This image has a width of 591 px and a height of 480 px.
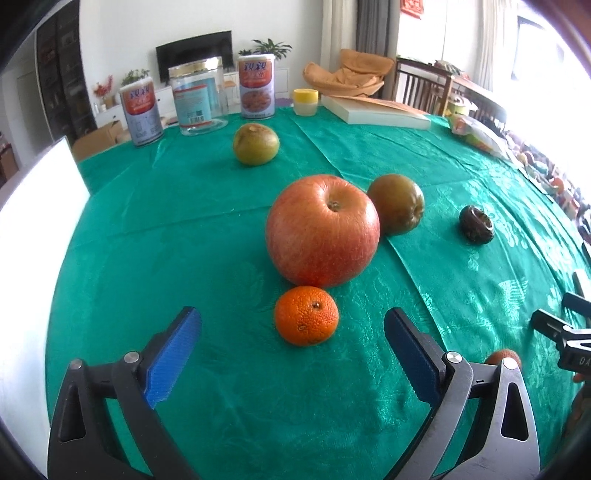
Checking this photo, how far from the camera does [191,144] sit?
29.6 cm

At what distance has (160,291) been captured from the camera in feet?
0.456

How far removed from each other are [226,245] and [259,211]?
4.4cm

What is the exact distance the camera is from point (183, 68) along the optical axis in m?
0.240

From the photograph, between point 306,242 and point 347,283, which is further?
point 347,283

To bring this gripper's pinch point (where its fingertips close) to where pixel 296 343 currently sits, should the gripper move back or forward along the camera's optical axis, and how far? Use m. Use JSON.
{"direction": "back", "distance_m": 0.019}

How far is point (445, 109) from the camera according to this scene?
1.330m

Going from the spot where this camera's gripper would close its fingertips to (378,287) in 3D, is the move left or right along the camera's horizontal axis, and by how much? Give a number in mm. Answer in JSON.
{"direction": "right", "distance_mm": 58}

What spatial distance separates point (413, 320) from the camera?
5.01 inches

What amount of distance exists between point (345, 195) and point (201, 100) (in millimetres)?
305

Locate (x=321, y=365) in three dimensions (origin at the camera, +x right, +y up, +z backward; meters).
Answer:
(0.016, -0.066, -0.112)

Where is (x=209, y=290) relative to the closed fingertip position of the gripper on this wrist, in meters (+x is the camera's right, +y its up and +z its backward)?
(-0.055, 0.005, -0.011)

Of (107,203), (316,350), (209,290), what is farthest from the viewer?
(107,203)

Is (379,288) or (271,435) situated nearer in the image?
(271,435)

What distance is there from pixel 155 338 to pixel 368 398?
0.109 meters

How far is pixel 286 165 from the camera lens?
24.4cm

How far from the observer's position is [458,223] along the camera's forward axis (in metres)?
0.189

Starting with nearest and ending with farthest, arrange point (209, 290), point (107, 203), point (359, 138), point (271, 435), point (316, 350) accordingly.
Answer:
1. point (271, 435)
2. point (316, 350)
3. point (209, 290)
4. point (107, 203)
5. point (359, 138)

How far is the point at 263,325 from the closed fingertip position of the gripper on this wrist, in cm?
2.1

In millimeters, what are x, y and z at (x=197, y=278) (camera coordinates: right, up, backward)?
(-66, -23, -147)

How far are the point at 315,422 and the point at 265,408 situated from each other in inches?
1.06

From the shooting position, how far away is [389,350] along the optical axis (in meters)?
0.115

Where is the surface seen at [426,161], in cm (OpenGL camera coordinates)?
(19.5, 12.2, -27.5)

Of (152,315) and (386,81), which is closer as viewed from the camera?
(152,315)

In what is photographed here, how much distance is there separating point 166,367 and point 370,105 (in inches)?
18.96

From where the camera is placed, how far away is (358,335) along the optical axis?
0.123 metres

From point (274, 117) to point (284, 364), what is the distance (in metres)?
0.387
